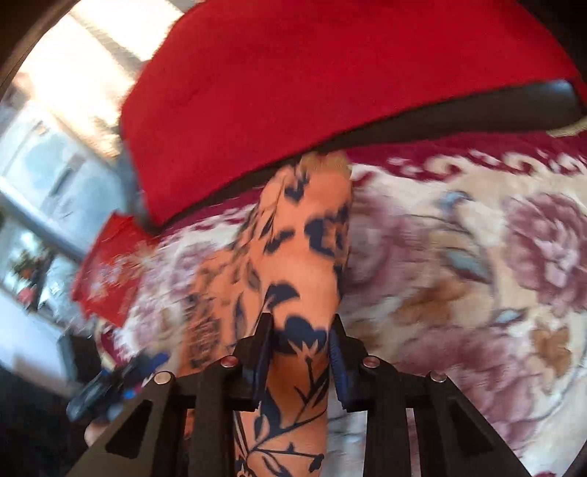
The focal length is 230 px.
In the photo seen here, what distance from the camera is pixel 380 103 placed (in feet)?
1.032

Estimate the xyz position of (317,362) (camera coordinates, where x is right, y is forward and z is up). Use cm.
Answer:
(1.3, 10.3, -5.4)

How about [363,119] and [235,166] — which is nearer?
[363,119]

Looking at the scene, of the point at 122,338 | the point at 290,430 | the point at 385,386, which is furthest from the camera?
the point at 122,338

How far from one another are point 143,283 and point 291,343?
2.056 ft

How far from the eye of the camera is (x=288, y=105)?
37.8 cm

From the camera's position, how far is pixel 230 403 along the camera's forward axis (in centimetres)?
6.5

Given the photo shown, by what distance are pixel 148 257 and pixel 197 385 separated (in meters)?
0.692

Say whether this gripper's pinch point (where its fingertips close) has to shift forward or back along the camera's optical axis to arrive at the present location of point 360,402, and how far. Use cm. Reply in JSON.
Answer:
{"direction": "back", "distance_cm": 6.6}

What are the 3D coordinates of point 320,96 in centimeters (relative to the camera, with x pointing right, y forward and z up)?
(5.3, 34.7, 29.4)

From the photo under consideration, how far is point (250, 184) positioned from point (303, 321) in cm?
46.2

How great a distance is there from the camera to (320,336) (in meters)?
0.107

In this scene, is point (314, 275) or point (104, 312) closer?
point (314, 275)

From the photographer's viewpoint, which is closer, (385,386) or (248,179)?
(385,386)

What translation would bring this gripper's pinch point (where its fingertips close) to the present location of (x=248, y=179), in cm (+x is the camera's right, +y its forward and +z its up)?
(-10.4, 38.0, 21.3)

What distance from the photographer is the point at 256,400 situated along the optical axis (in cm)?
6.6

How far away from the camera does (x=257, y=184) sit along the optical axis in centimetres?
50.9

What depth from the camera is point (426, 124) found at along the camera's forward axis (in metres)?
0.299

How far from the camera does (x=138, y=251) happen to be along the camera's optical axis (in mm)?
589

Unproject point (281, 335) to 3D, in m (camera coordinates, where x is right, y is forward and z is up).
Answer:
(-0.005, 0.113, -0.043)

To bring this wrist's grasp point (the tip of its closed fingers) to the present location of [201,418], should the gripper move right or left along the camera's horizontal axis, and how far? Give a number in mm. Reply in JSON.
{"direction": "left", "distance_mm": 28}

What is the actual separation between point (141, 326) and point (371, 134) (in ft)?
2.091

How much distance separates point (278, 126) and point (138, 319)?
21.97 inches

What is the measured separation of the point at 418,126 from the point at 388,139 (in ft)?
0.208

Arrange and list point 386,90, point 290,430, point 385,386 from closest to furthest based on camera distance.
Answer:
point 385,386
point 290,430
point 386,90

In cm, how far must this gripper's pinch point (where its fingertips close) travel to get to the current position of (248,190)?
43.0

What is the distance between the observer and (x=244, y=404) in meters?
0.065
